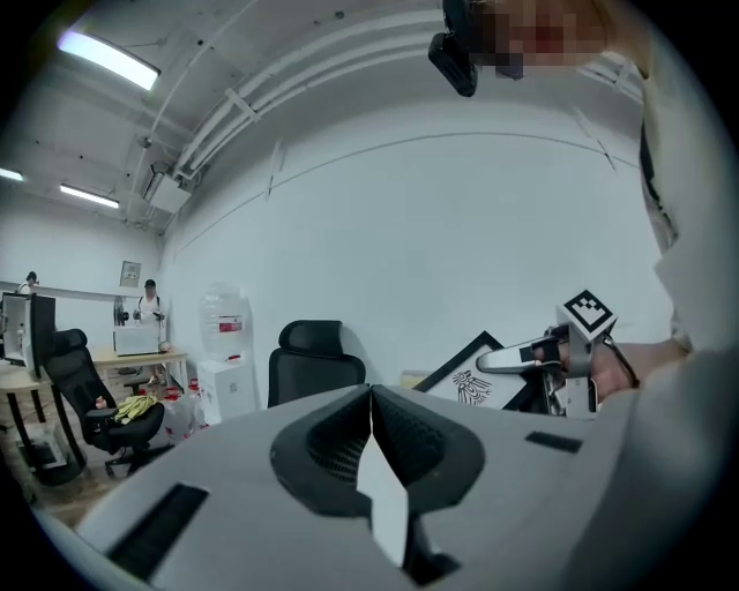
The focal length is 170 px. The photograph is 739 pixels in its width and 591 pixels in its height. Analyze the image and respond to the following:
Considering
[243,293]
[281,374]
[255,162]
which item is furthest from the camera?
[255,162]

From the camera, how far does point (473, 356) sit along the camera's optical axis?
0.742 ft

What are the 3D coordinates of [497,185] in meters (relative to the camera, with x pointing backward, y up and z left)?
(-0.640, 0.532, -0.606)

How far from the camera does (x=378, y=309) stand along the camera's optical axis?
2.594 feet

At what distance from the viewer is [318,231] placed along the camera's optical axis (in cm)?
94.8

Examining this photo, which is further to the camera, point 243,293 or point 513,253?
point 243,293

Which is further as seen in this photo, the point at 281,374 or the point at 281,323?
the point at 281,323

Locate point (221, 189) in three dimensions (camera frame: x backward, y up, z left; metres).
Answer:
(-1.555, 1.312, 1.825)

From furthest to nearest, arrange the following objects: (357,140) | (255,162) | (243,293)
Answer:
(255,162) > (243,293) > (357,140)

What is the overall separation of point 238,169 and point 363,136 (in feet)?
5.292

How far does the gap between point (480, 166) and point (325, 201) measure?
87.8cm

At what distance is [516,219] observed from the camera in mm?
605

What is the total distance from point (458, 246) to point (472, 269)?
0.116 m

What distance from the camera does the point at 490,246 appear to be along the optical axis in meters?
0.643

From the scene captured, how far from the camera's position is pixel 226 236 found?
1.345 metres

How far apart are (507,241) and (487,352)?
0.667 meters

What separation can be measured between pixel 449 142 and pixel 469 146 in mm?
109

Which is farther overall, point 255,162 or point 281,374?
point 255,162

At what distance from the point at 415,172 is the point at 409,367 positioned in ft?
3.153

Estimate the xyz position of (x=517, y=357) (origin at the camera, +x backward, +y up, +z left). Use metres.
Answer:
(-0.172, -0.076, -0.184)

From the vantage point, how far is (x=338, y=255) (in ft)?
2.906

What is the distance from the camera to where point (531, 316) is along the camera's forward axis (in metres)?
0.559

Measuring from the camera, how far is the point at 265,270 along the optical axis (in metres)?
1.080
